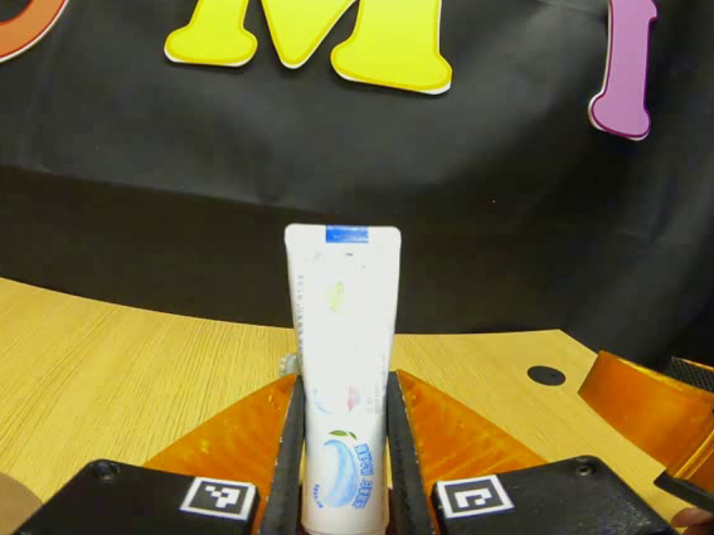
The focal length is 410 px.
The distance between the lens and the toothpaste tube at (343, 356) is 13.5 cm.
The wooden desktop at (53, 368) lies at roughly 29.4 cm from the camera.
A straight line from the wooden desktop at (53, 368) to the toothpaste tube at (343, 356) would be 34.0 cm long.
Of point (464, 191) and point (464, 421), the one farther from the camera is point (464, 191).
